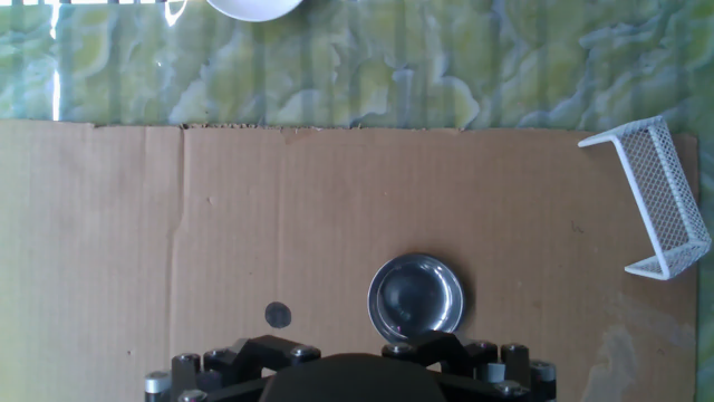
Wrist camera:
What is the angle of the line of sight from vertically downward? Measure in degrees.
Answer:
1°
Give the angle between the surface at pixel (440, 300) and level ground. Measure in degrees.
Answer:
7°
